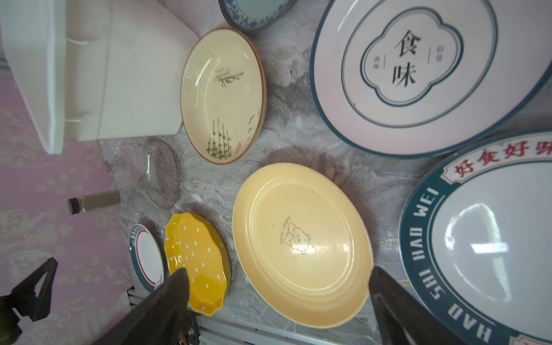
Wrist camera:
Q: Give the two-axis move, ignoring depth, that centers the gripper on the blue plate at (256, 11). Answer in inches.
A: Left 1.0 inches; up 5.8 inches.
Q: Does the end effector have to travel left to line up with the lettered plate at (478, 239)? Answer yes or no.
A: No.
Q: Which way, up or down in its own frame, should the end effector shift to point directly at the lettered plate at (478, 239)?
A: Down.
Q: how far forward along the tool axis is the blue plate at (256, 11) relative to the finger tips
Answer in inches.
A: 10.3 inches.
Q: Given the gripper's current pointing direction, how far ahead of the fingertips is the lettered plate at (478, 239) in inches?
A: 2.5 inches.
